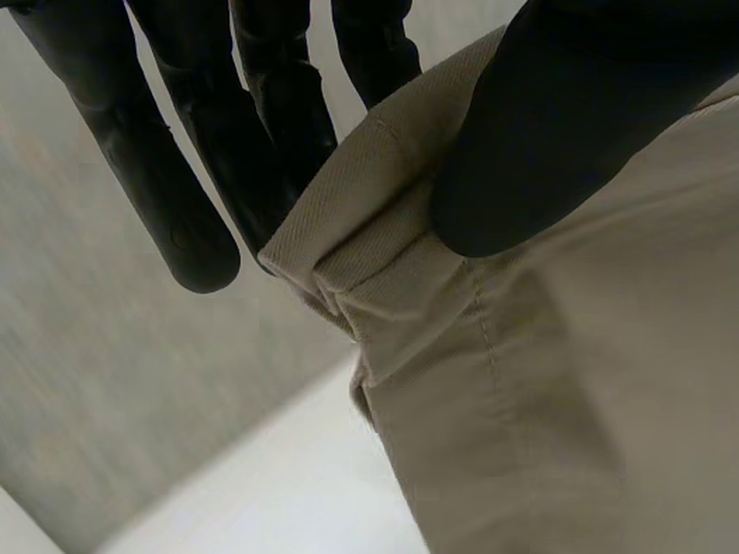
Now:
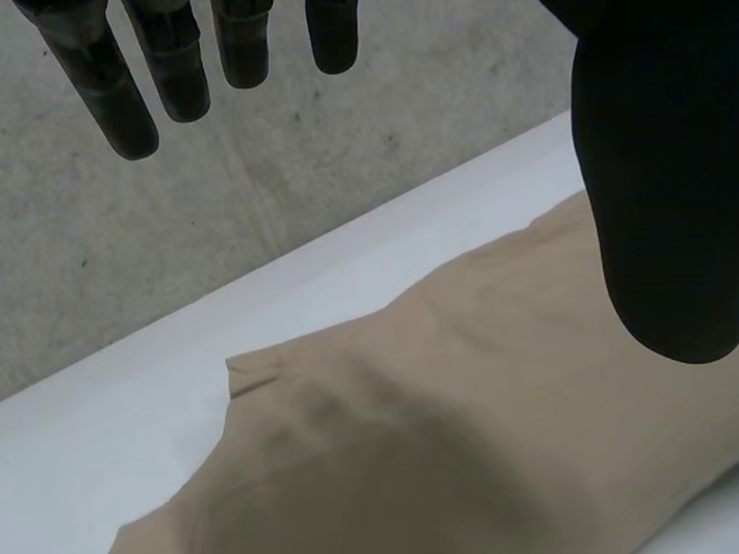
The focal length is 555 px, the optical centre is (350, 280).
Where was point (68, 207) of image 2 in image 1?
[245, 289]
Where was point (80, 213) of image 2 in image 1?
[255, 292]
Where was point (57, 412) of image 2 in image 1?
[278, 467]
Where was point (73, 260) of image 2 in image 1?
[255, 333]
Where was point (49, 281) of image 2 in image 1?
[238, 354]
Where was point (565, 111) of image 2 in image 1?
hidden
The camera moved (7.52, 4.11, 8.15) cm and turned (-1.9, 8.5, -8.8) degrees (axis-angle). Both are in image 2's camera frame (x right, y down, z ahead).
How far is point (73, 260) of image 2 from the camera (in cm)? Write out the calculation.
In image 1: (255, 333)
Lens distortion: small
Without the rotation = (255, 333) rotated by (1.9, -8.5, 8.8) degrees = (162, 294)
Disparity in x = 162 − 73 = 89 px
Pixels from centre = 162 − 350 = -188 px
Depth = (focal length × move right − pixels from centre × move ahead) / disparity = (555 × 7.52 − (-188) × 8.15) / 89 = (4173.6 − (-1532.2)) / 89 = 5705.8 / 89 = 64.1 cm
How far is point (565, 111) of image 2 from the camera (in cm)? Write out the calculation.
In image 1: hidden, so can't triangulate
Depth by eye ≈ 87.1 cm
